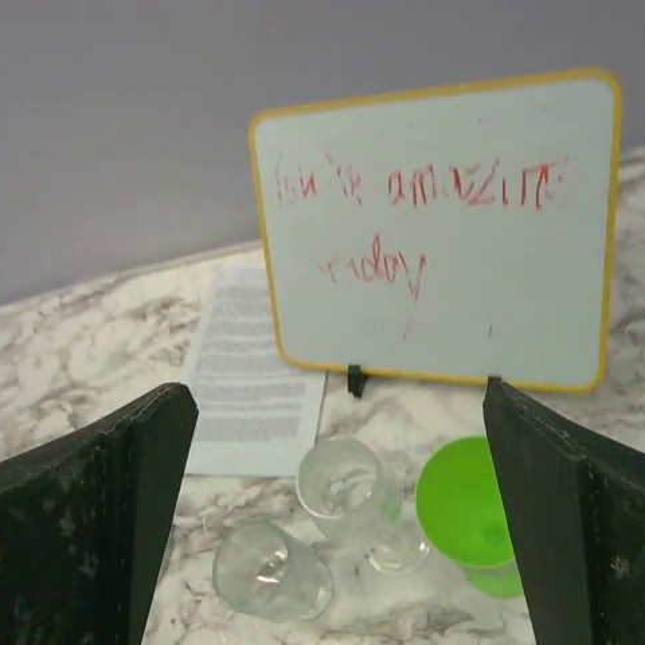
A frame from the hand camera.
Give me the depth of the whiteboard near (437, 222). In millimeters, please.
Looking through the camera, the whiteboard near (437, 222) is about 497 mm away.
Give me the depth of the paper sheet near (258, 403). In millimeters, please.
Looking through the camera, the paper sheet near (258, 403) is about 628 mm away.
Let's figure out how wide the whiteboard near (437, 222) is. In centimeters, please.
The estimated width of the whiteboard near (437, 222) is 34.6 cm.
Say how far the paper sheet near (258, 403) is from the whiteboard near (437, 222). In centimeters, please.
The segment joining the paper sheet near (258, 403) and the whiteboard near (437, 222) has a length of 30.1 cm.
